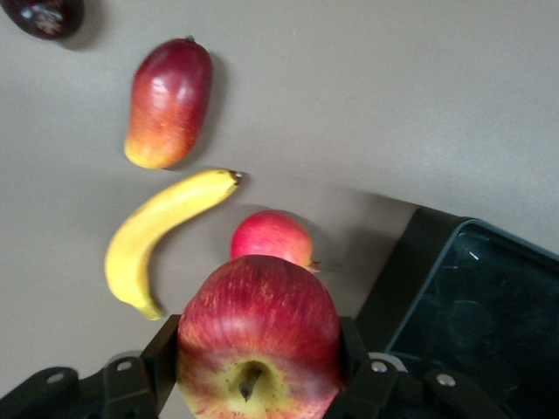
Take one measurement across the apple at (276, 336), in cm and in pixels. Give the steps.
Real span ≈ 6.2 cm
Edge pixels: (177, 336), (339, 336)
Span in the image = 339 - 177 = 162 px
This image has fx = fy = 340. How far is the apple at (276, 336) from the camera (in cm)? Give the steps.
Distance = focal length × real span / span in the image = 340 × 6.2 / 162 = 13.0 cm
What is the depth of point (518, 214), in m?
0.351
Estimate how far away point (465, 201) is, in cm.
35.0
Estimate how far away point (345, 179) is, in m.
0.348
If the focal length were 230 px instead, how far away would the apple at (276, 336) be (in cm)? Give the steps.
Distance = focal length × real span / span in the image = 230 × 6.2 / 162 = 8.8 cm
